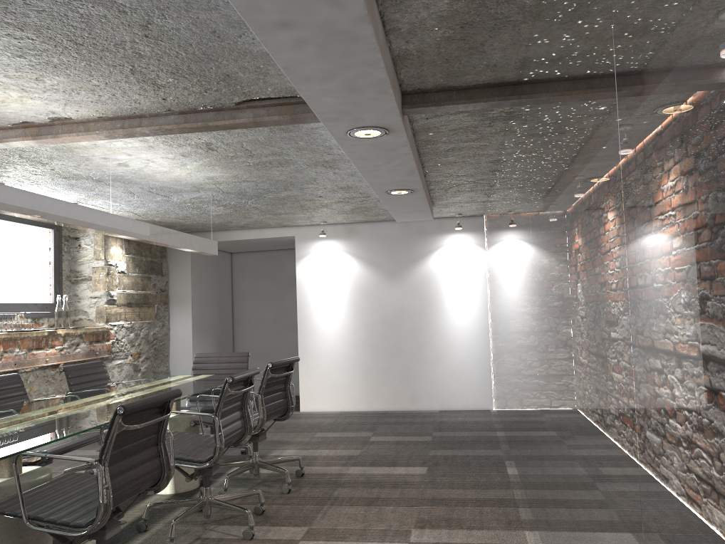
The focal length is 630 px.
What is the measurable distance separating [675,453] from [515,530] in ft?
8.32

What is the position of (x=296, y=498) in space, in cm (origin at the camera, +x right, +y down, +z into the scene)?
(-41, 140, 388)

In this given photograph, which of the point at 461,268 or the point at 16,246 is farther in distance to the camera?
the point at 461,268

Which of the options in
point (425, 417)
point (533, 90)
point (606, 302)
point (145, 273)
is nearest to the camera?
point (606, 302)

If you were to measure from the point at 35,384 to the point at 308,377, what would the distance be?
296 cm

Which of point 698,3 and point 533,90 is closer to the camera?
point 698,3

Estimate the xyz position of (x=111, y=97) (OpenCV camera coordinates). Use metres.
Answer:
(-1.14, -0.79, 2.88)

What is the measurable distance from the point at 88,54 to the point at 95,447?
426 centimetres

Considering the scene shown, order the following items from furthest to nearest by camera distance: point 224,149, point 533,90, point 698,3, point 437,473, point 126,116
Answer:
point 437,473 > point 224,149 > point 126,116 > point 533,90 > point 698,3

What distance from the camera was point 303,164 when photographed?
14.1 ft

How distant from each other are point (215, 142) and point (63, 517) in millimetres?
2167

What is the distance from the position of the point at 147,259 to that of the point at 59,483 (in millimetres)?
4698

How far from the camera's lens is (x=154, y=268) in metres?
7.25

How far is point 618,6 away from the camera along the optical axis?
1127mm

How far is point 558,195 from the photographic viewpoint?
187cm

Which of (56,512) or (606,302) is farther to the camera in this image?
(56,512)

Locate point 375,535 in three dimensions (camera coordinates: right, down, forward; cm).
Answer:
(7, 134, 320)

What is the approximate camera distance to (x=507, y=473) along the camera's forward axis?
14.1 ft

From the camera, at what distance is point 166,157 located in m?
3.97

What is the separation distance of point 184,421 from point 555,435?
2714mm

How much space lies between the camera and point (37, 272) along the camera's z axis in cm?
582

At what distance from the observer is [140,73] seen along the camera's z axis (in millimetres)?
2603

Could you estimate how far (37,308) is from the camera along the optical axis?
575cm
